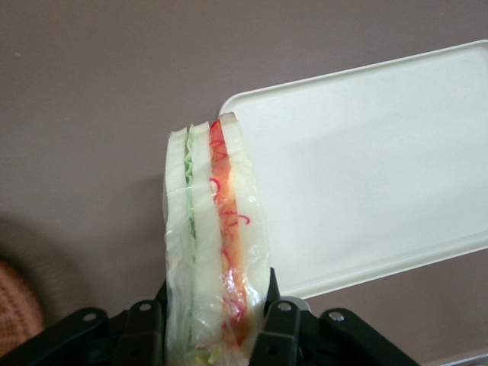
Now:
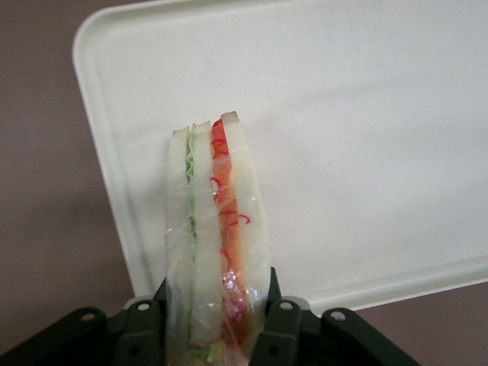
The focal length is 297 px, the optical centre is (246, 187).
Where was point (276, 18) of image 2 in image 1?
[334, 90]
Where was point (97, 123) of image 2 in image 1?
hidden
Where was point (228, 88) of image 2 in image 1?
[307, 133]
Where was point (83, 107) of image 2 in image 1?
hidden
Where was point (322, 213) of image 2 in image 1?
[369, 208]
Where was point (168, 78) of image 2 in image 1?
[271, 129]
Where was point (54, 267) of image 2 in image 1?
hidden
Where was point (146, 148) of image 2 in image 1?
[258, 172]
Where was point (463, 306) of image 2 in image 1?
[470, 269]
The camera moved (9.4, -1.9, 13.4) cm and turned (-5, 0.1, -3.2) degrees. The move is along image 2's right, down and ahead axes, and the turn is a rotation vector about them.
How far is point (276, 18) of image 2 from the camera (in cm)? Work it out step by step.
In image 1: (334, 90)
Lens distortion: small
With the camera's turn undone = (334, 90) rotated by (5, -0.1, 3.2) degrees = (342, 66)
Shift in x = 342 - 276 = 66 px
Pixels from centre = 342 - 246 = 96 px
Depth = (focal length · move right - pixels from centre · move ahead) / shift = (297 · 9.4 - 96 · 13.4) / 66 = (2791.8 - 1286.4) / 66 = 1505.4 / 66 = 22.8 cm
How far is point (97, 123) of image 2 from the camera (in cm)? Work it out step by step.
In image 1: hidden, so can't triangulate
Depth ≈ 22.3 cm
